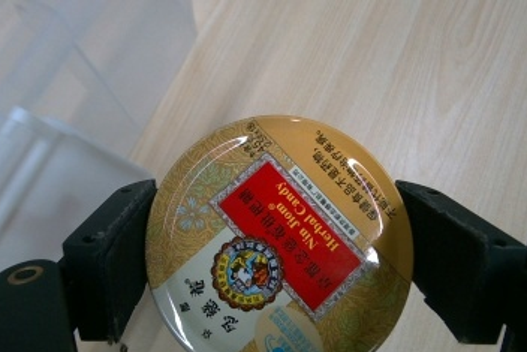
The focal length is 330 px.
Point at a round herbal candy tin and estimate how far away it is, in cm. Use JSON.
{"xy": [279, 243], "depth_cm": 7.9}
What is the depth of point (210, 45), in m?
0.21
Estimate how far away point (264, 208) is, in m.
0.08
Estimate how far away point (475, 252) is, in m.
0.07
